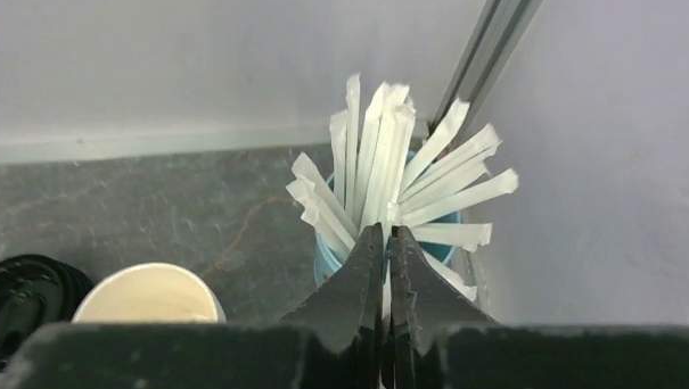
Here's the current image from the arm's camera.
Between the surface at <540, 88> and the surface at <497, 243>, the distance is 17.7 cm.
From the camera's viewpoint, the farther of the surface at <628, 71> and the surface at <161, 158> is the surface at <161, 158>.
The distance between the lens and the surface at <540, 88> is 37.6 cm.
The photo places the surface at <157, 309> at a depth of 33.6 cm.
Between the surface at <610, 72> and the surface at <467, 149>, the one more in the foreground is the surface at <610, 72>.
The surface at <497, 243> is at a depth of 49.0 cm.
